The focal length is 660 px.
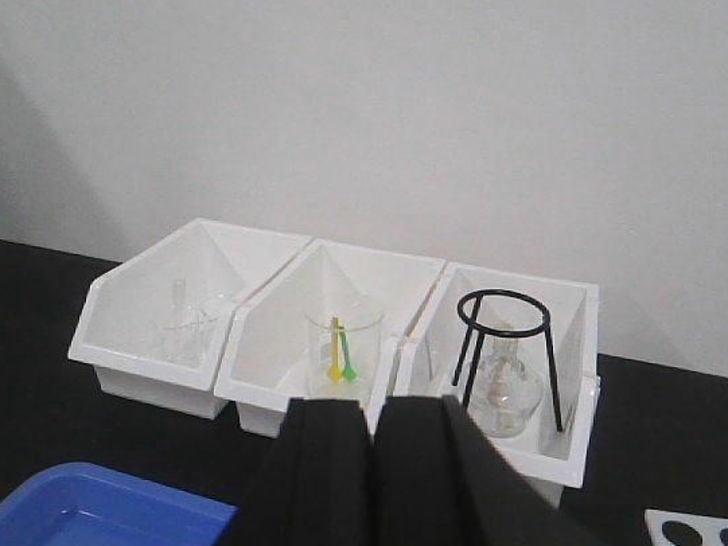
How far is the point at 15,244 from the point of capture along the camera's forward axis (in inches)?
39.55

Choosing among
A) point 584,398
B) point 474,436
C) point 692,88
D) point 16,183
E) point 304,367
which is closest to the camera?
point 474,436

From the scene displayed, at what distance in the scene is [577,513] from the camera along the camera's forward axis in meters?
0.548

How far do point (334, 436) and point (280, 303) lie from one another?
1.879 ft

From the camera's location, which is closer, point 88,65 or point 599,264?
point 599,264

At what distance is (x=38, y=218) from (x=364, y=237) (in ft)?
1.682

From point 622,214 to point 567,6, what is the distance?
0.218 meters

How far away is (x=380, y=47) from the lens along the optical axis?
716 millimetres

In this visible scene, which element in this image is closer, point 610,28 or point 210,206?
point 610,28

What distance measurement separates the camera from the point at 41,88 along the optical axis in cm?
89.3

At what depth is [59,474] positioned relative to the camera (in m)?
0.537

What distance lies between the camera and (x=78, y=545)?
51.0 centimetres

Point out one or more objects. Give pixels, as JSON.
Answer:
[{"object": "clear glass flask", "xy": [499, 385]}]

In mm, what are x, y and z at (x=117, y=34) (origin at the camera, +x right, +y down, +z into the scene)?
(-302, -293, 820)

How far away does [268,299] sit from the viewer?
64.1 centimetres

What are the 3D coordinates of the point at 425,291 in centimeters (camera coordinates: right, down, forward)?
(6.1, 1.8, 65.2)

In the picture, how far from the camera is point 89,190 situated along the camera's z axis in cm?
93.6

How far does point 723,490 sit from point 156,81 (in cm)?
75.2
